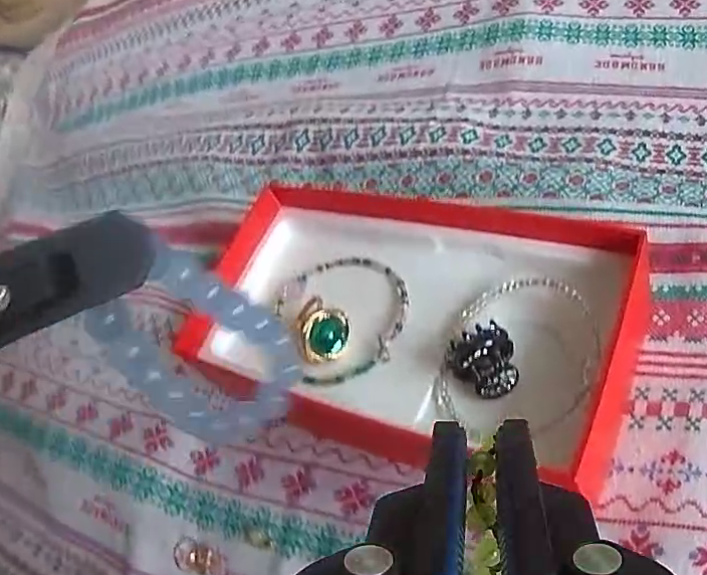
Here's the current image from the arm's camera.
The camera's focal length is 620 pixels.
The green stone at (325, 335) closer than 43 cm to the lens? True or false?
True.
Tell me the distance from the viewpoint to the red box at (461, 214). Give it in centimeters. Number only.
24.0
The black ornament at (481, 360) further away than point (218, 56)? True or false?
False.
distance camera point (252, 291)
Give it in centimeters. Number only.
28.3
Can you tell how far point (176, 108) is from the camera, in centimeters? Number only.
48.4
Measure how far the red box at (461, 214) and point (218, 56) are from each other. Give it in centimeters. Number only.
32.9
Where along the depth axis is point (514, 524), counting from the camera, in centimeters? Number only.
8.5
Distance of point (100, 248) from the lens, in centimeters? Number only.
13.1
